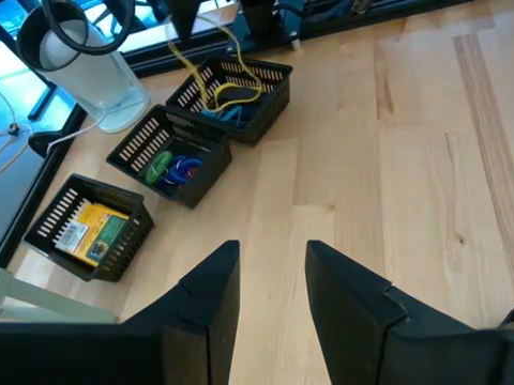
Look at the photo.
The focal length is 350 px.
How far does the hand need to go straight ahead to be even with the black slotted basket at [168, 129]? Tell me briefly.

Approx. 42.9 cm.

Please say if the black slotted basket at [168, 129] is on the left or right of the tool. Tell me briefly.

Easy: left.

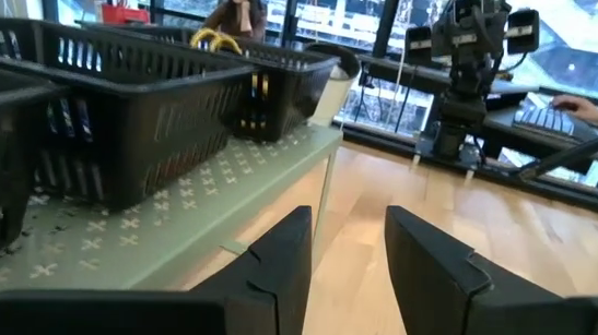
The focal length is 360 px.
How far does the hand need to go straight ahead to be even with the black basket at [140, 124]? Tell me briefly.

Approx. 3.6 cm.

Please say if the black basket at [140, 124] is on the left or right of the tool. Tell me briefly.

Easy: left.

